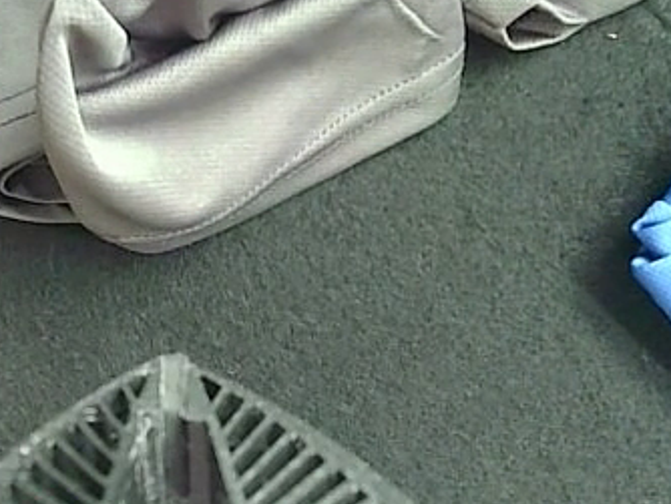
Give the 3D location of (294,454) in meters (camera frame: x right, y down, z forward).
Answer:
(-0.005, 0.024, 0.109)

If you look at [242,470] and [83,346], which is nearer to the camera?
[242,470]

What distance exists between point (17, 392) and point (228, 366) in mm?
65

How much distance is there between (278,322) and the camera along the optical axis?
266mm

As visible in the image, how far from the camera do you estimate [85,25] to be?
0.183 metres

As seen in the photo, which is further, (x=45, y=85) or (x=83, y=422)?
(x=45, y=85)

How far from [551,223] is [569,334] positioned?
3.2 cm

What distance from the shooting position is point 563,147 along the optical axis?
0.256 meters

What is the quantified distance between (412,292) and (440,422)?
0.130ft

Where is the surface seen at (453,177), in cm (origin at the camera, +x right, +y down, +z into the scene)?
(3.3, -2.1, 25.8)

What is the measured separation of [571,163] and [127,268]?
128 mm

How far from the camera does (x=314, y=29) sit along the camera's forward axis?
0.713 ft

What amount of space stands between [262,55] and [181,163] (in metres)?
0.033

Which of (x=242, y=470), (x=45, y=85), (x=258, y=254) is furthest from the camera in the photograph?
(x=258, y=254)

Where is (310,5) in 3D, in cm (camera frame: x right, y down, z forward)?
(-0.6, -5.7, 21.3)

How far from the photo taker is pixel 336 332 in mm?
266

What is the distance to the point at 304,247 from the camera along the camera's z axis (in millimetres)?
262

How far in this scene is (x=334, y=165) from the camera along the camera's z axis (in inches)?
9.88

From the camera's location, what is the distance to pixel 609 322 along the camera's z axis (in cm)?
26.2

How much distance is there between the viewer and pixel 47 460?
0.103 m

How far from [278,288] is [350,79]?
0.066 meters

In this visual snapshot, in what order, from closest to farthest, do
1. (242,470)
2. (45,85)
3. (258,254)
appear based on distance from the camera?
1. (242,470)
2. (45,85)
3. (258,254)
